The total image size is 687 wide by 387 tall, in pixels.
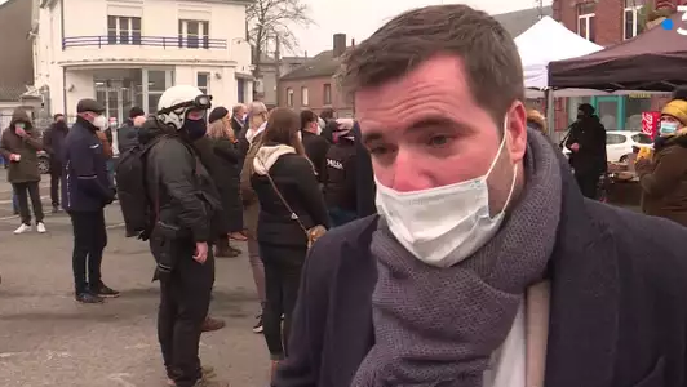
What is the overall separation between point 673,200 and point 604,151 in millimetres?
5091

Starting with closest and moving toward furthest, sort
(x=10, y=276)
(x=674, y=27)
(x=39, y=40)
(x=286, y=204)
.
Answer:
(x=286, y=204)
(x=674, y=27)
(x=10, y=276)
(x=39, y=40)

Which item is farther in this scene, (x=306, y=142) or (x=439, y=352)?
(x=306, y=142)

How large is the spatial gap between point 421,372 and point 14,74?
5924 centimetres

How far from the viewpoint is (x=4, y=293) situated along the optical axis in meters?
7.71

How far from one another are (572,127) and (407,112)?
32.1 ft

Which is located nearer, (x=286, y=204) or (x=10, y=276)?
(x=286, y=204)

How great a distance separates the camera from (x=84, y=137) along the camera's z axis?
720 centimetres

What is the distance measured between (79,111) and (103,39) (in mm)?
31221

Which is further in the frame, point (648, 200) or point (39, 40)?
point (39, 40)

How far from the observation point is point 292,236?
16.2 ft

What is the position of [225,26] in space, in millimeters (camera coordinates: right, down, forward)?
(-6287, -8901, 39227)

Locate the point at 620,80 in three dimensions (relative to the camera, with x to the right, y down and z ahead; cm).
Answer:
(243, -99, 643)

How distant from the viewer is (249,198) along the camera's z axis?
585 cm

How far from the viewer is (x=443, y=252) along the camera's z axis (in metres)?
1.37

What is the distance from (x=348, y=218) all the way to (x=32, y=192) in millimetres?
6671

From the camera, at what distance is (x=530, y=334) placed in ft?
4.35

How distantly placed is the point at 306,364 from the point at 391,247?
376 millimetres

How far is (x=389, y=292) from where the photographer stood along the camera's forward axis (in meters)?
1.38

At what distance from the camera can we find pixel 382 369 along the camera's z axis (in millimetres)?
1344

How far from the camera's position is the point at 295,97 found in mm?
64735

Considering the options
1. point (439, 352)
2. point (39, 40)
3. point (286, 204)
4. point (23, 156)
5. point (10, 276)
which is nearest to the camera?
point (439, 352)

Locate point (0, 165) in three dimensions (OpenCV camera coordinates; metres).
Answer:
(-13.65, -1.10, 29.41)
